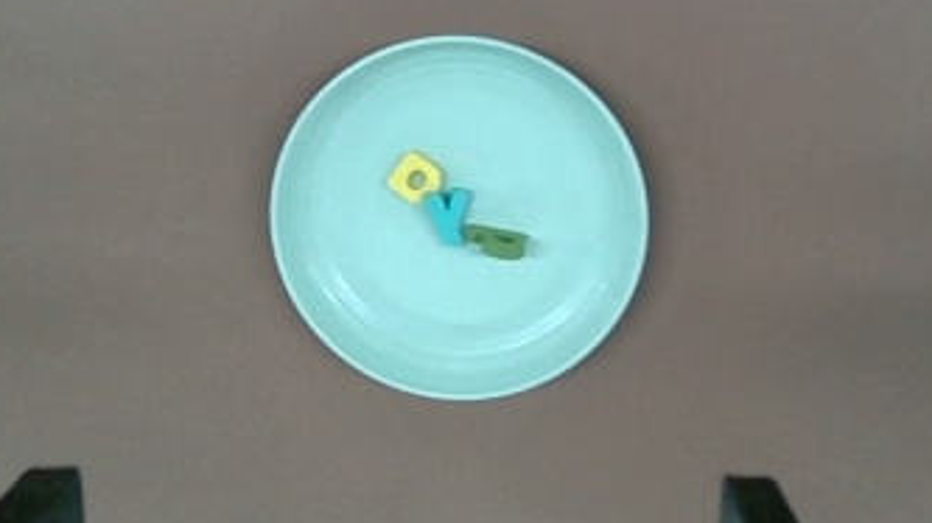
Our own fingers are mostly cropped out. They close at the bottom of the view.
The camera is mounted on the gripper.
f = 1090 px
How far must you still advance to be level with the plate at <440, 323> (cm)?
Answer:
42.9
With a tolerance of 4 centimetres, is the gripper pointed at the plate at <440, 323>?
Answer:
no
